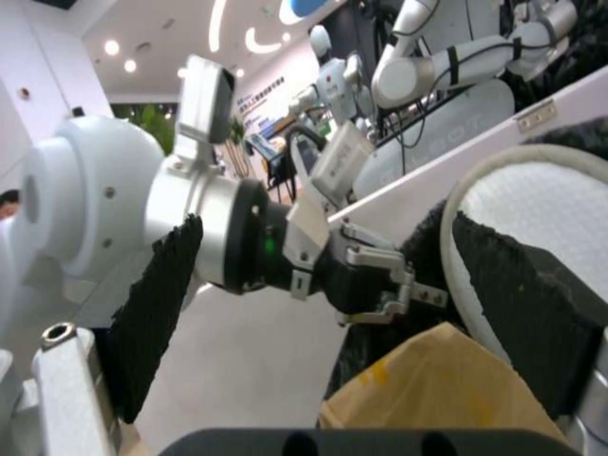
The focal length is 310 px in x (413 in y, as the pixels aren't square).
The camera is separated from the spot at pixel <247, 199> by 9.0 inches.
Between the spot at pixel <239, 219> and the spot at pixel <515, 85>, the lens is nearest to the spot at pixel <239, 219>.
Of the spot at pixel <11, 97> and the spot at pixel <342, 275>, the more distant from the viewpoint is the spot at pixel <11, 97>.
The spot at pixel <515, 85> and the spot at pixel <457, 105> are 5.8 inches apart.
